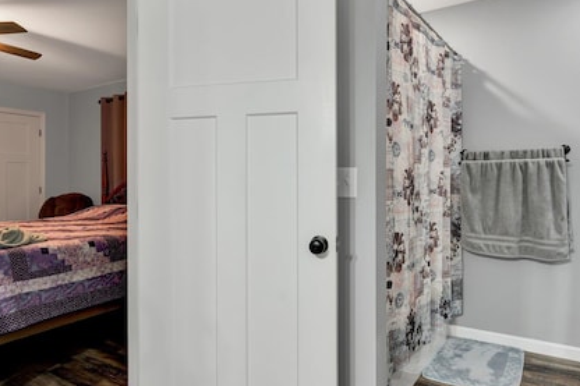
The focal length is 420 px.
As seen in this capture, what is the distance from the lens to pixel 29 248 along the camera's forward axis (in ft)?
8.79

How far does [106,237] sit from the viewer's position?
3187mm

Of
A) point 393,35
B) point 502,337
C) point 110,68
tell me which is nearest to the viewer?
point 393,35

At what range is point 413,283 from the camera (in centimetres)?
223

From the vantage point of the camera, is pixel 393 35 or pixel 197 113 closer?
pixel 197 113

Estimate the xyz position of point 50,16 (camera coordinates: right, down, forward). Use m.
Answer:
(-1.76, -1.31, 3.13)

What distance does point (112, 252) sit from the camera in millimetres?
3158

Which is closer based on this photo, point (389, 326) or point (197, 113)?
point (197, 113)

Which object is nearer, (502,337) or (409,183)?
(409,183)

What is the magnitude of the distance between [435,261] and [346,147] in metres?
1.27

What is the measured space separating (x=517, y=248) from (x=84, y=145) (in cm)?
518

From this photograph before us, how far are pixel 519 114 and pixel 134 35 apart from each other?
2.38 m

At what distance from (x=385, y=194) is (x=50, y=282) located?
2223 mm

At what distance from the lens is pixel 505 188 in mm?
2760

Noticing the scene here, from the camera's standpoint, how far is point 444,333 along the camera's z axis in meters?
2.85

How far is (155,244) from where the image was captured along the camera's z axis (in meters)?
1.69

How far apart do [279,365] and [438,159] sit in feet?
5.42

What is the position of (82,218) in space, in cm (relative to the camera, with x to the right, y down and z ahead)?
(-206, 24, 428)

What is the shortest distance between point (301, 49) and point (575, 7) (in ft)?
6.94

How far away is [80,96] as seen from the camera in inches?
223

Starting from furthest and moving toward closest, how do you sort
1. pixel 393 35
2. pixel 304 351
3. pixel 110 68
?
1. pixel 110 68
2. pixel 393 35
3. pixel 304 351

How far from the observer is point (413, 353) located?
2282 mm

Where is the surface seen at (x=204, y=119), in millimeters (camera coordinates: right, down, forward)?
(-323, -282, 1602)
